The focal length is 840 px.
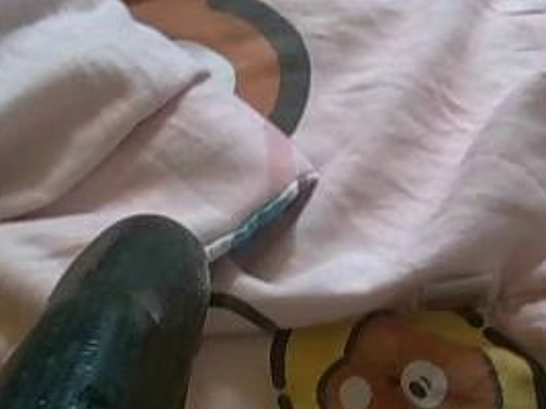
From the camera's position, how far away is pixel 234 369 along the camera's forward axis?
0.223 metres

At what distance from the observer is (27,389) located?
6.5 cm

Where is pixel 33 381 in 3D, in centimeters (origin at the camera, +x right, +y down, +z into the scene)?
(-1.9, 1.4, 6.6)

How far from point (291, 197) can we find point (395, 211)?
30 mm

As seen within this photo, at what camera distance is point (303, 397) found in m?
0.223

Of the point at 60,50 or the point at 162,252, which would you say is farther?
the point at 60,50

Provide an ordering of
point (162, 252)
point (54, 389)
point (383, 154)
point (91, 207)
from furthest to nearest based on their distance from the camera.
point (383, 154)
point (91, 207)
point (162, 252)
point (54, 389)

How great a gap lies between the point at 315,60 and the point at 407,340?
104 mm

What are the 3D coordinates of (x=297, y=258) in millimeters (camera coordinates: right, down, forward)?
(7, 15, 228)

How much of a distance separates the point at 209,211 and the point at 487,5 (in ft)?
0.439

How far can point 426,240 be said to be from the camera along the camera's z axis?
225 mm

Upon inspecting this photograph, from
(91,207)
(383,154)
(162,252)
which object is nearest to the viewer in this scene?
(162,252)

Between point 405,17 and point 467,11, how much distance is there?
0.85 inches

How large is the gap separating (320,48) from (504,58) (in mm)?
61

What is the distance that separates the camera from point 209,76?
249mm

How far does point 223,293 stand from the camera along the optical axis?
0.223 m

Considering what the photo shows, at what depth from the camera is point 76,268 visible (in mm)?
93

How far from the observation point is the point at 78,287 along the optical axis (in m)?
0.083

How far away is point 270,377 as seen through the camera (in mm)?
223

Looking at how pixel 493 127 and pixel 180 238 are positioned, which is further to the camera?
pixel 493 127

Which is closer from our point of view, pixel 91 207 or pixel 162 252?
pixel 162 252

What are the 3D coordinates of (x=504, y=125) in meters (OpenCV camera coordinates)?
(0.066, -0.023, 0.236)
